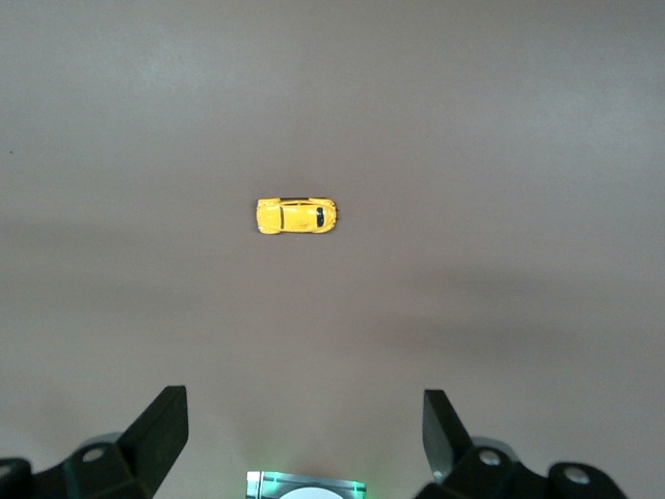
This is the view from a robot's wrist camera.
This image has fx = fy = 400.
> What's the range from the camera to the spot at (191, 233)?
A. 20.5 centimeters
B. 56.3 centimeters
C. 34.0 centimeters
B
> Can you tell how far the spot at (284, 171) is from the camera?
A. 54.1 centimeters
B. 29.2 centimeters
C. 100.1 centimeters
A
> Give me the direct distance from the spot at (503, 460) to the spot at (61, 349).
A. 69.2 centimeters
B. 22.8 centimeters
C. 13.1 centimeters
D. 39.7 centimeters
A
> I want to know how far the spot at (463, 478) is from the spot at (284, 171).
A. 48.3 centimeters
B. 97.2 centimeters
A
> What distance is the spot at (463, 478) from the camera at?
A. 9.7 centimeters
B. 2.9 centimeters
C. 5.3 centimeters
A
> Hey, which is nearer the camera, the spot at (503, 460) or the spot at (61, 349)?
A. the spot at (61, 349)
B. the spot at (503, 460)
B
